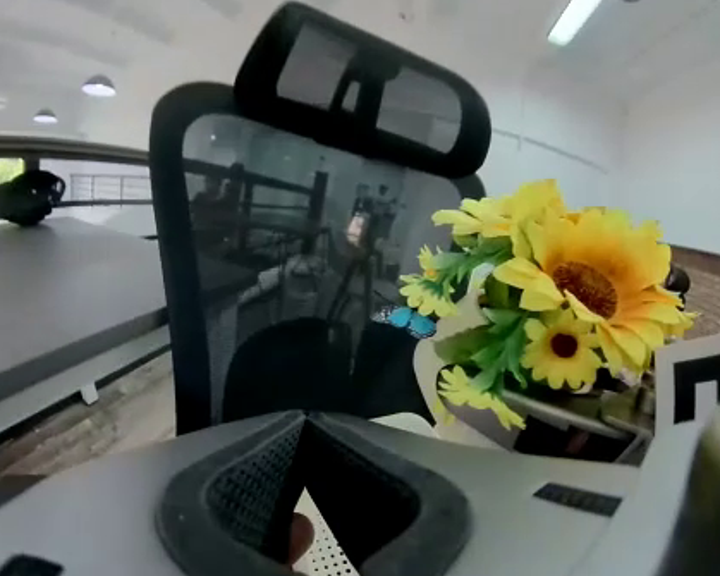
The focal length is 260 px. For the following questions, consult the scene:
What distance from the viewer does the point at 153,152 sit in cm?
19.8

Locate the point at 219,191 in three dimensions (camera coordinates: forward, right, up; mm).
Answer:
(243, -149, 106)

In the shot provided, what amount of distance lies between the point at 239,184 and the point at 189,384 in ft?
0.788

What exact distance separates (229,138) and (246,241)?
4.74 inches

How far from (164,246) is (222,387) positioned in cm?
18.2

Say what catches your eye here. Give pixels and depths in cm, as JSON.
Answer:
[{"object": "black office chair", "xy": [265, 246], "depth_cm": 28.1}]

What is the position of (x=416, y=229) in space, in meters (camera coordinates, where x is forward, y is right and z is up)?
(0.387, 0.085, 0.086)

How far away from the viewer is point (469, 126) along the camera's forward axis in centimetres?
34.4

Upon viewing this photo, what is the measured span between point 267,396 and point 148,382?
1.070m

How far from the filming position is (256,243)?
10.82 inches

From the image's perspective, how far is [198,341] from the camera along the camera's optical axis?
0.251 meters

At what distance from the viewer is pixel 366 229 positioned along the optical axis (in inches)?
13.63

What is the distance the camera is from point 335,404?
14.41 inches

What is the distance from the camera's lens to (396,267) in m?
0.376

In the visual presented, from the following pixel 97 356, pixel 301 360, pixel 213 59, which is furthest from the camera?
pixel 213 59

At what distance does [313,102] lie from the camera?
0.870ft

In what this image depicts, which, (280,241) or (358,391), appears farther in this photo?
(358,391)

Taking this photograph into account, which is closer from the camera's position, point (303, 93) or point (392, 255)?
point (303, 93)
